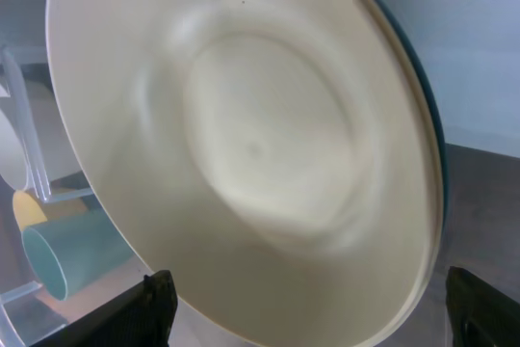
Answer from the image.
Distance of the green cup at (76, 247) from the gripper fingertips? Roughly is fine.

About 0.26 metres.

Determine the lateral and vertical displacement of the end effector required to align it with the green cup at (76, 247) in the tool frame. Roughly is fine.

0.20 metres to the left; 0.10 metres down.

